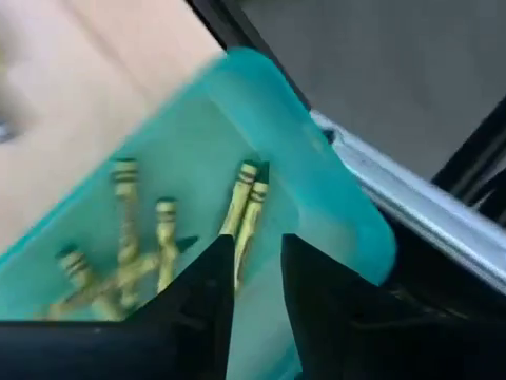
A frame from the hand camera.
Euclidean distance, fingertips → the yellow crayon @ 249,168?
96mm.
